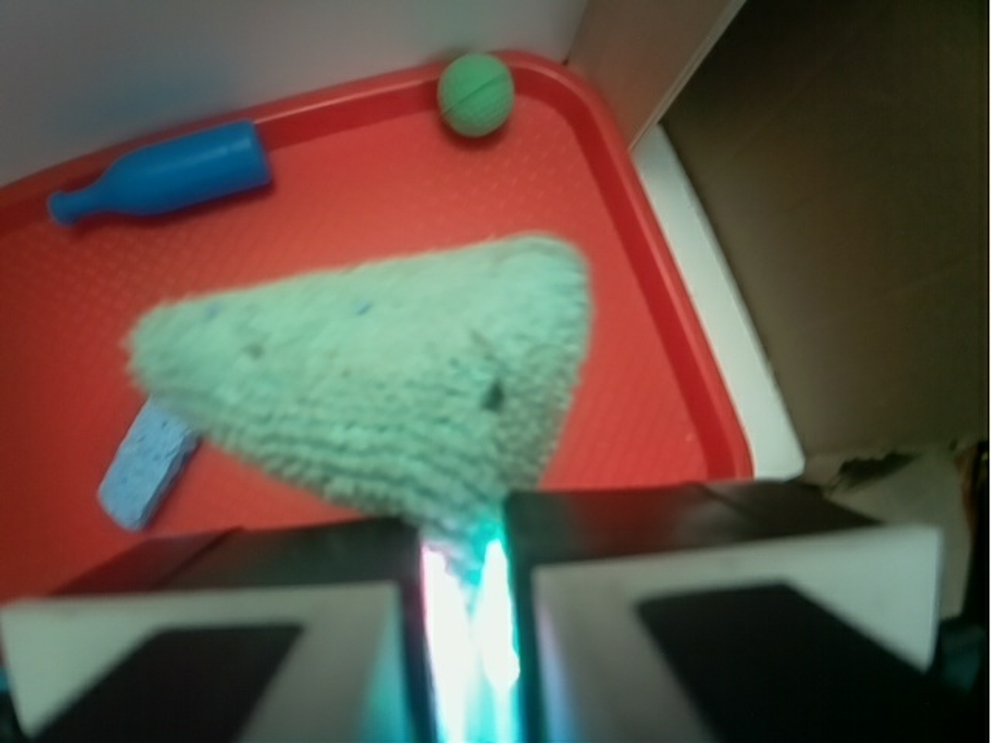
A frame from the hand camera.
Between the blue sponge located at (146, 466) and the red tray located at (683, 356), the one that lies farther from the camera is the red tray.
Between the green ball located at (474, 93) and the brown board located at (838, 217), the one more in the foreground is the brown board.
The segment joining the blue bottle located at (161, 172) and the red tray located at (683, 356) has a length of 30 centimeters.
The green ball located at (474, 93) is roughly 4 centimeters across.
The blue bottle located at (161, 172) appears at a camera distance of 25 centimeters.
